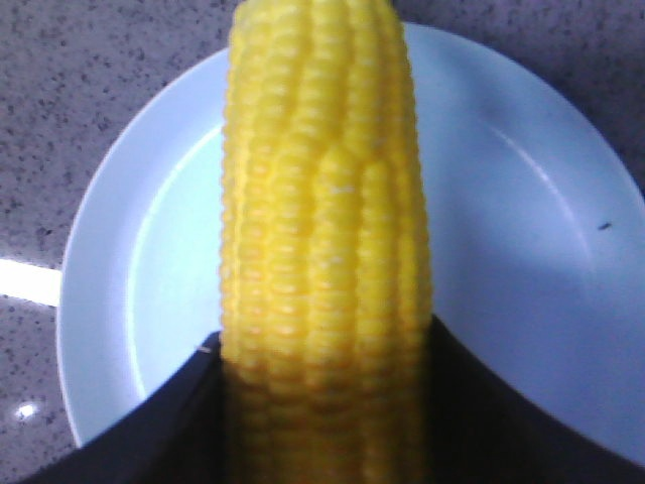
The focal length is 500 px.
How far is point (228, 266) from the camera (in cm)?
9.9
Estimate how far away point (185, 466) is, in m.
0.065
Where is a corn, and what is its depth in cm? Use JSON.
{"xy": [326, 267], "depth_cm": 9.0}
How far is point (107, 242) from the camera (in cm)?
17.6
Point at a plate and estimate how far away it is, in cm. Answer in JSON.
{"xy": [536, 207], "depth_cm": 14.7}
